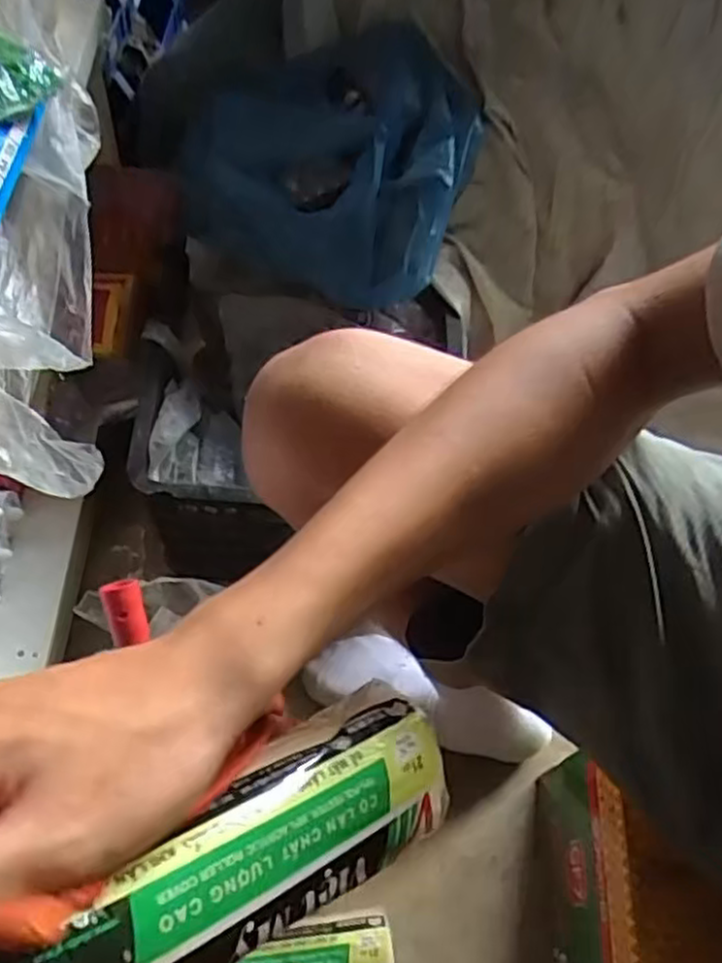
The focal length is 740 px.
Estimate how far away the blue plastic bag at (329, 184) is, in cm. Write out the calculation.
Opposite edges: (175, 166), (474, 166)
Physical span ~ 29.9 cm
Span in pixels = 474 - 175 = 299 px
Distance = focal length * physical span / span in pixels = 740 * 29.9 / 299 = 74.0 cm
